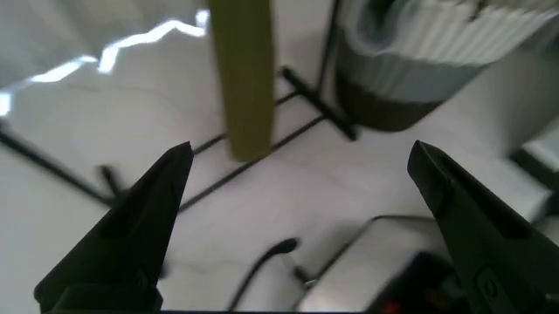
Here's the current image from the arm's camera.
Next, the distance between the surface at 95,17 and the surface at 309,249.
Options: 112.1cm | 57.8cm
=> 112.1cm
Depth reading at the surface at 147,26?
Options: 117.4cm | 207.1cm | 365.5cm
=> 117.4cm
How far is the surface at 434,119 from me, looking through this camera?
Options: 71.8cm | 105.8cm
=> 105.8cm
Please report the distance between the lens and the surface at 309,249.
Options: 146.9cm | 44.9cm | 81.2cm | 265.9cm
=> 81.2cm
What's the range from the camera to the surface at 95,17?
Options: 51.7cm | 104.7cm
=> 104.7cm
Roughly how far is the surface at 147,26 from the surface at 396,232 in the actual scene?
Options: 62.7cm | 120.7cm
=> 120.7cm
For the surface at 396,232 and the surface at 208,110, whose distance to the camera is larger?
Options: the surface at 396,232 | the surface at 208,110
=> the surface at 208,110
